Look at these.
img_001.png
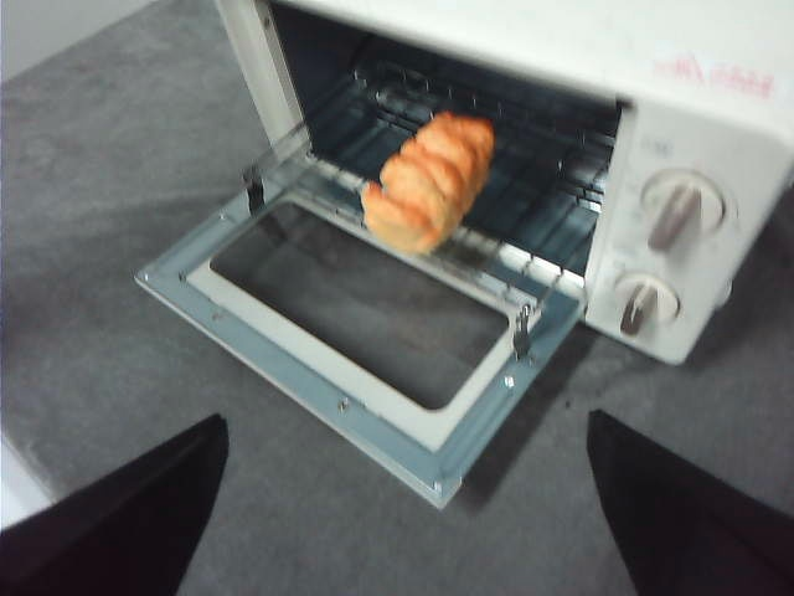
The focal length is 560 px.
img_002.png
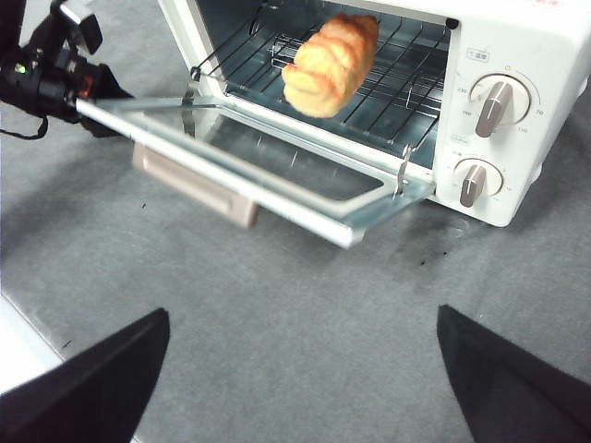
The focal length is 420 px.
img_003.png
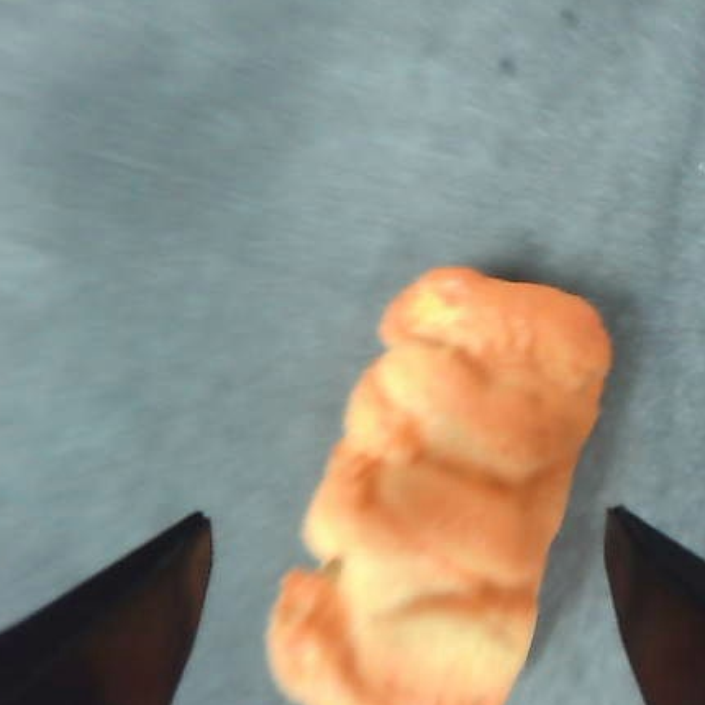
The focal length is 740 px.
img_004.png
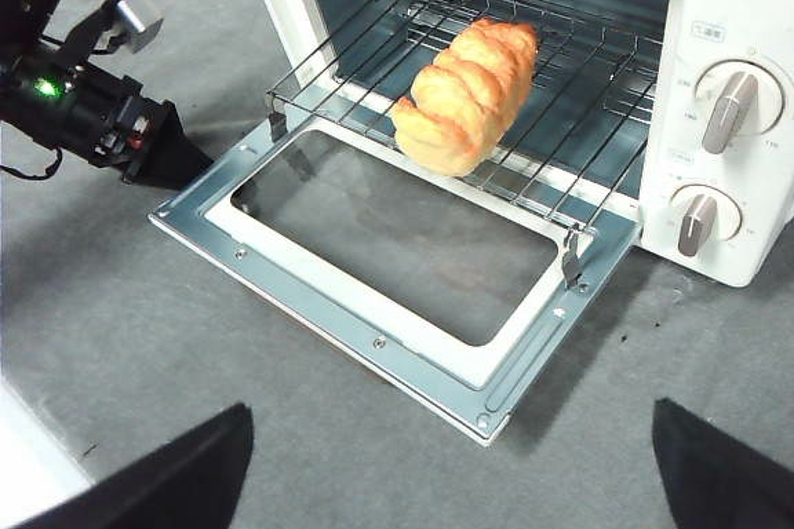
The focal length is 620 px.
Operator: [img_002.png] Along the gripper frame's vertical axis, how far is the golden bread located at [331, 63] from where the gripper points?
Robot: Up: 6.8 cm
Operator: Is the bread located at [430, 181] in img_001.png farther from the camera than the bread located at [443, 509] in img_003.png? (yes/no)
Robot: Yes
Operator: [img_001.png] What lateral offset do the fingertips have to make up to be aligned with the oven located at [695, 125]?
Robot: Right: 11.8 cm
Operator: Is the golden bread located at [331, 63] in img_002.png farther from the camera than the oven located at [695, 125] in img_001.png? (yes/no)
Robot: Yes
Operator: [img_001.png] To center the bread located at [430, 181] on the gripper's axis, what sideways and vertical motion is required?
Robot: Right: 1.3 cm, up: 1.4 cm
